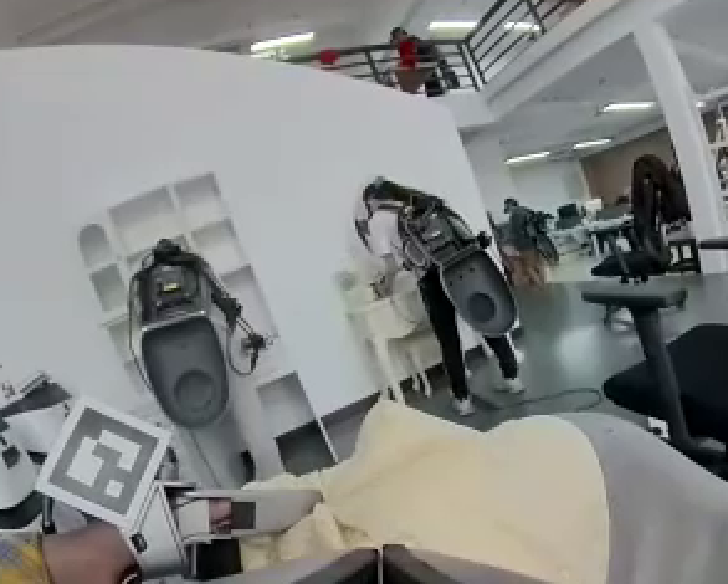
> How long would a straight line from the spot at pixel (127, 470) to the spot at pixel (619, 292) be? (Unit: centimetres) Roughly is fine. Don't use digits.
eighty-six centimetres
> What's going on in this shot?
A hand in a wrist-mounted device reaches onto pale yellow fabric in a large open workspace, with people wearing backpack-style rigs in the background.
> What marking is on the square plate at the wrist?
It has a blocky grey and white fiducial-style pattern.
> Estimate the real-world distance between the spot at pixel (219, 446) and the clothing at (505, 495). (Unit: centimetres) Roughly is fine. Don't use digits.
one hundred eighty-six centimetres
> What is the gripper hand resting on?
The pale yellow fabric
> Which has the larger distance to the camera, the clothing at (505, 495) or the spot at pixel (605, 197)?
the spot at pixel (605, 197)
